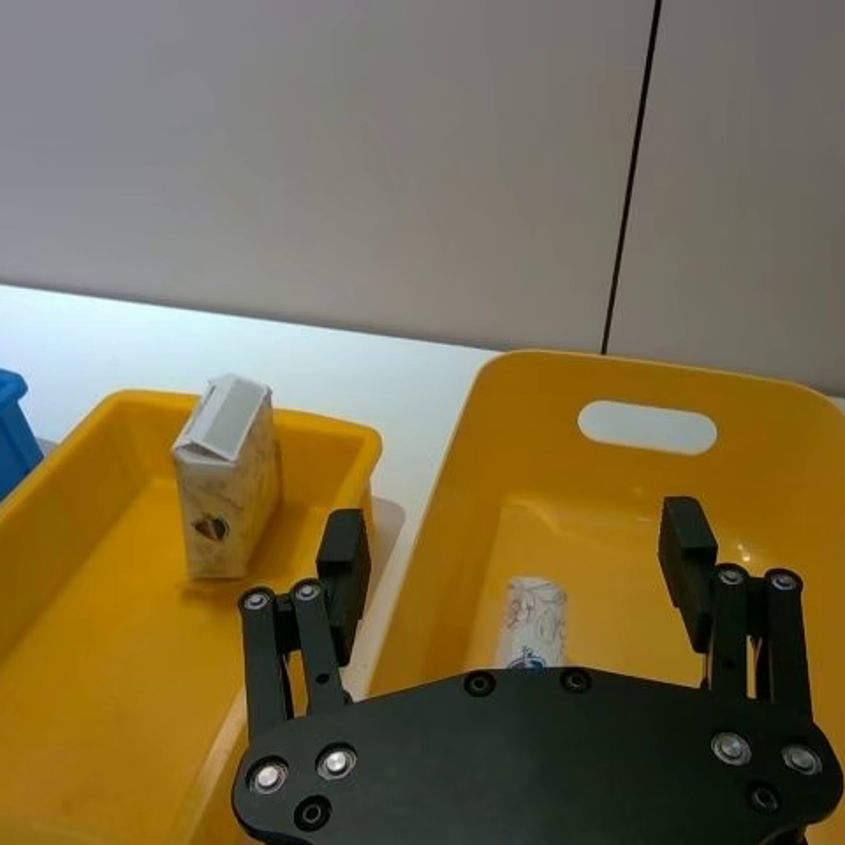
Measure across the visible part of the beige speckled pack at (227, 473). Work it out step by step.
Physical size ≈ 11.4 cm
Opposite edges: (219, 378), (237, 578)
Size in the image = sqrt((237 - 219)^2 + (578 - 378)^2) = 201 px
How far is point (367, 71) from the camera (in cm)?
47.2
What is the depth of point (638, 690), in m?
0.12
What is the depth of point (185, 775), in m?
0.32
